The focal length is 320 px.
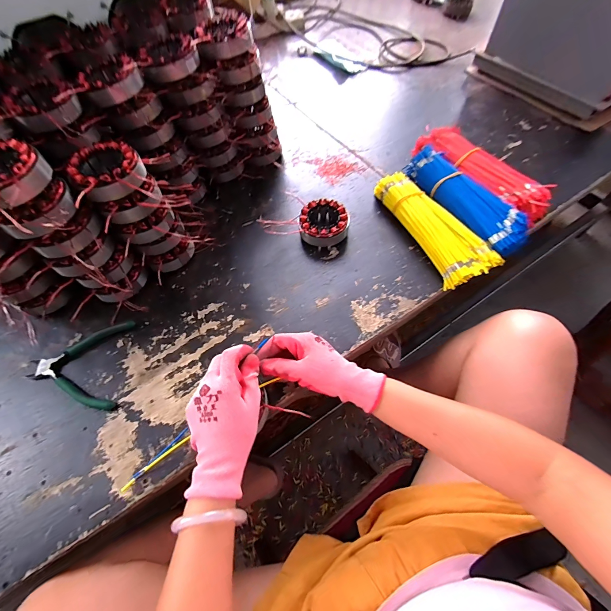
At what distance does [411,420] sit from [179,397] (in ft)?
0.99

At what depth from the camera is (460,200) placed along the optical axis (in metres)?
0.54

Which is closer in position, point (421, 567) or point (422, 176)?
point (421, 567)

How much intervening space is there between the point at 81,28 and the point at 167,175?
0.26m

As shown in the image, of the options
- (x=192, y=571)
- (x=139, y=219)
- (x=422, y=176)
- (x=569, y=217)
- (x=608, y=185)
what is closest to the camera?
(x=192, y=571)

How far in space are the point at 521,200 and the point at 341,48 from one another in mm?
733

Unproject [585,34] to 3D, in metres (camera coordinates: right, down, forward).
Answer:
(0.538, -0.520, 0.606)

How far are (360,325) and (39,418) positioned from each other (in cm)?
46.0

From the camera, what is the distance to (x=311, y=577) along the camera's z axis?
1.353 ft

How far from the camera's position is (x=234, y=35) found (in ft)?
1.58

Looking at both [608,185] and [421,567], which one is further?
[608,185]

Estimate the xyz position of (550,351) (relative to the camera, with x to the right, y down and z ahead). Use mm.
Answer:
(318, 59, 406)

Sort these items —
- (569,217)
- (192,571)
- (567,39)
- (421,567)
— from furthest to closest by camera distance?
(569,217) > (567,39) > (421,567) > (192,571)

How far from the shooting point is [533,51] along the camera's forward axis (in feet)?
2.28

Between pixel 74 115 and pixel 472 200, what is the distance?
0.61 metres

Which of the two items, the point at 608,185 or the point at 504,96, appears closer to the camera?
the point at 504,96

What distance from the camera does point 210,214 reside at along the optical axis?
2.003ft

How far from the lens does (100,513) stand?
36.1 centimetres

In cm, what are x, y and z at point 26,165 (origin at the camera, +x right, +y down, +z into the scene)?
(-30.4, -15.3, 34.8)

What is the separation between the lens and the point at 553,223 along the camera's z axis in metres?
1.30

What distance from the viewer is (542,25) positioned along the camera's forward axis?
2.165 ft

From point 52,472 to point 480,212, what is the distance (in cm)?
71.2

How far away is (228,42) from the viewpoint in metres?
0.48
